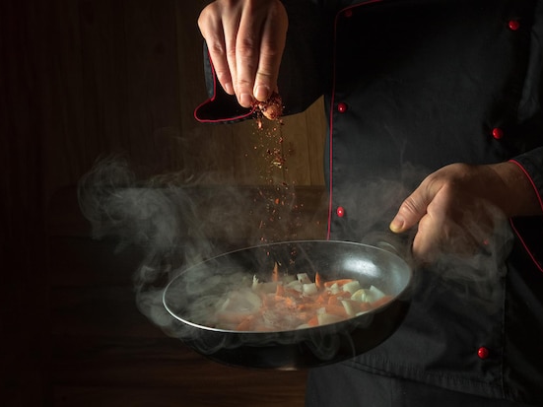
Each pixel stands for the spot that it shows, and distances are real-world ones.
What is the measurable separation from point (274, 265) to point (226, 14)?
0.41 m

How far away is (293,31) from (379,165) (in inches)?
11.2

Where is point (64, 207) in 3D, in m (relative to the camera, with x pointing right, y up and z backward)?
(-0.58, -0.01, -1.75)

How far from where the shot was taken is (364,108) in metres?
1.09

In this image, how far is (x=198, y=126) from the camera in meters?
1.78

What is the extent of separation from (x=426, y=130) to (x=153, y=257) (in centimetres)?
101

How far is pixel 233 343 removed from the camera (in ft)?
2.34

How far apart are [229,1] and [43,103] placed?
38.6 inches

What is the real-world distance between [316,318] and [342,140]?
397 millimetres

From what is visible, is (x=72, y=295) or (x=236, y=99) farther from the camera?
(x=72, y=295)

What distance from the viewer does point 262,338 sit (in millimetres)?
707

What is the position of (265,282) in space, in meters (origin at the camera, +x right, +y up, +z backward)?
(-0.01, -0.13, -1.02)

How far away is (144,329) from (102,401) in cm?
29

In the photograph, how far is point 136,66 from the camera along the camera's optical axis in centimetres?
176

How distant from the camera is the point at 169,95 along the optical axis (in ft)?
5.78

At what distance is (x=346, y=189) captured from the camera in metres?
1.11

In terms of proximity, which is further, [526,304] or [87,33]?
[87,33]

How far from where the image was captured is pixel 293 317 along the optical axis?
2.82 ft

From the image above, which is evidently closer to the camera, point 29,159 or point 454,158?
point 454,158

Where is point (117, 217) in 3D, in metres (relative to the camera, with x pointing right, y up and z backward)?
(-0.44, -0.04, -1.79)

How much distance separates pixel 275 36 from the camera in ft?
3.00
